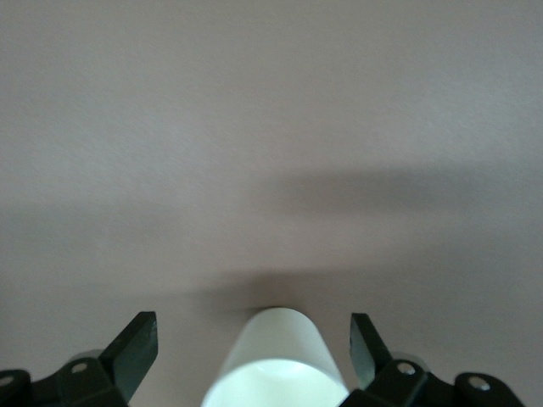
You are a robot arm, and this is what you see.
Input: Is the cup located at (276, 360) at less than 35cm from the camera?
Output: yes
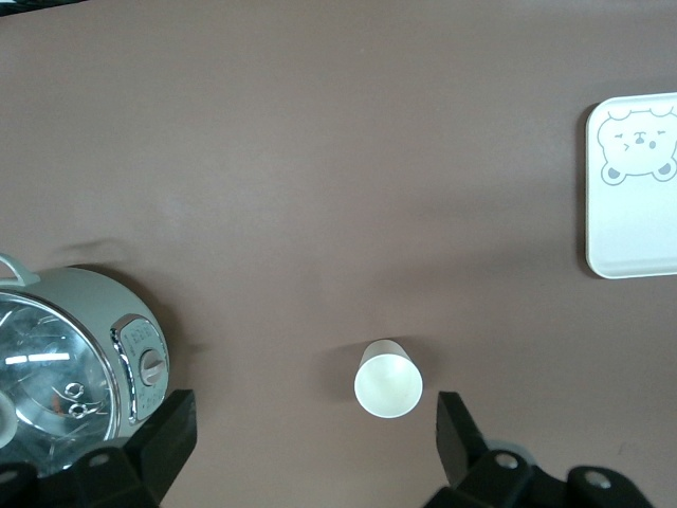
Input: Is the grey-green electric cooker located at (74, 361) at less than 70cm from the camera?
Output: yes
